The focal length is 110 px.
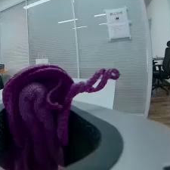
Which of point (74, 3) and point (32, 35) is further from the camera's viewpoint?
point (32, 35)

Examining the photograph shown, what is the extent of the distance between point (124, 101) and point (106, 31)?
3.675 feet

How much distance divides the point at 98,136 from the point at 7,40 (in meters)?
3.076

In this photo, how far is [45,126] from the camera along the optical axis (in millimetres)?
89

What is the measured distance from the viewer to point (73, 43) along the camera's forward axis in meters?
1.884

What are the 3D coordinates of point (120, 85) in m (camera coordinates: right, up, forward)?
(0.547, -0.013, 1.930)

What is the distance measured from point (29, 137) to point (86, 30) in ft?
6.272

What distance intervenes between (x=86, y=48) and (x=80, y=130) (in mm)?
1873

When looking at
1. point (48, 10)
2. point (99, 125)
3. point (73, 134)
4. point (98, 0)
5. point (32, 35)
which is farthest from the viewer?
point (32, 35)

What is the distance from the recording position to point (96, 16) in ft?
5.465

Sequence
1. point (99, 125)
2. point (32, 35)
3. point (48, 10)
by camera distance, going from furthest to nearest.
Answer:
point (32, 35) > point (48, 10) > point (99, 125)

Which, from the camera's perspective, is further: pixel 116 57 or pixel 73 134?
pixel 116 57

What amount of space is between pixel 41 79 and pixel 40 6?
7.859 ft

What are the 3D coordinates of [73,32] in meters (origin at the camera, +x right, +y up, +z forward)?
(-0.148, 0.859, 1.822)

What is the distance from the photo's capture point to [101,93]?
1035 mm

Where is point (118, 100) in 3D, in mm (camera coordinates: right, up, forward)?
(528, -258, 2010)

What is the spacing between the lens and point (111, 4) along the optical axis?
5.134 feet

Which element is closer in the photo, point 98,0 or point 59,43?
point 98,0

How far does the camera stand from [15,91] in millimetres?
77

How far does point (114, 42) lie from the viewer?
5.750 feet

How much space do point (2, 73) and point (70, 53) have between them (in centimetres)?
144.0

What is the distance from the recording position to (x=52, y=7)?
1738 mm

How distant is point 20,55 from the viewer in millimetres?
2250
